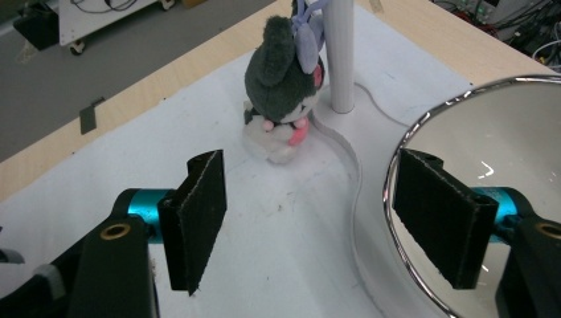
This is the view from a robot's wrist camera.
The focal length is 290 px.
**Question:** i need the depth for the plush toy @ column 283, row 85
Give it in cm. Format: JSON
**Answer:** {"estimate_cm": 18.7}

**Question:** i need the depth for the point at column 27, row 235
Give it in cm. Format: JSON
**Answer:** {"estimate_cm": 29.1}

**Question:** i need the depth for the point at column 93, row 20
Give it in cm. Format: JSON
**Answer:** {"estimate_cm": 155.4}

